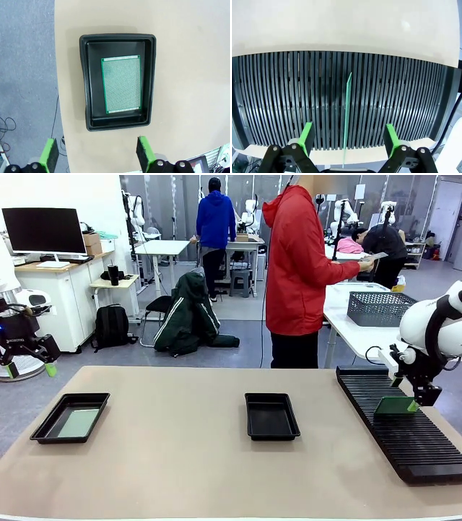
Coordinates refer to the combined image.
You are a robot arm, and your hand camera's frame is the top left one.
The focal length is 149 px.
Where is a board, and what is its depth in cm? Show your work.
Pixel: (121, 84)
Edges: (103, 85), (140, 82)
Span in the image = √((140 - 103)² + (85 - 82)²) = 37 px
True span ≈ 7.9 cm
Depth = focal length × true span / span in the image = 149 × 7.9 / 37 = 31.8 cm
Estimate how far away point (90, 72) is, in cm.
29.0
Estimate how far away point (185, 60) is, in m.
0.301
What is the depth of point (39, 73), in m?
1.135
